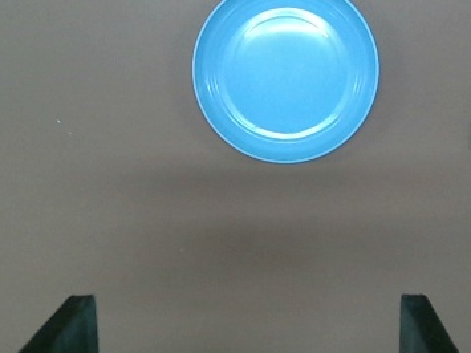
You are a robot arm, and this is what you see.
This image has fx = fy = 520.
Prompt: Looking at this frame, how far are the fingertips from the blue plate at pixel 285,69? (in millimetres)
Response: 411 mm

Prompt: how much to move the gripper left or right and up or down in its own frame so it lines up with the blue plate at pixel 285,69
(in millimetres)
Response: 13 mm right / 73 mm up

